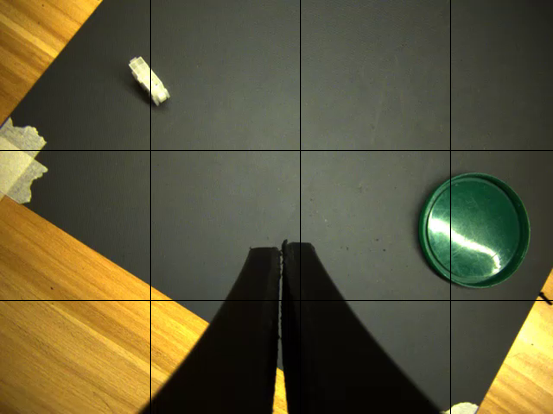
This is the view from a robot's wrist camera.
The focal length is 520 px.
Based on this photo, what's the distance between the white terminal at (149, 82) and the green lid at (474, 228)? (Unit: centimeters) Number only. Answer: 24.8
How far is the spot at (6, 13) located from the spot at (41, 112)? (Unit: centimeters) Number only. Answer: 7.7
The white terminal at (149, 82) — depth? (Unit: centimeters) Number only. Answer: 34.1
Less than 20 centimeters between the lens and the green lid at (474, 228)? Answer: No.
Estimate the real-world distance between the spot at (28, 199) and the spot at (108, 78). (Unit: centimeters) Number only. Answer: 9.7
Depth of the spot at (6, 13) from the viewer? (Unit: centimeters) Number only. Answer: 36.6
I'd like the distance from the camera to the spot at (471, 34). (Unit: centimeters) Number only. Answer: 40.5
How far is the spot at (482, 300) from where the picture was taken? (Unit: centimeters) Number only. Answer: 37.9
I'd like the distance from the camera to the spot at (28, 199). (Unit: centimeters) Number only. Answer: 34.7
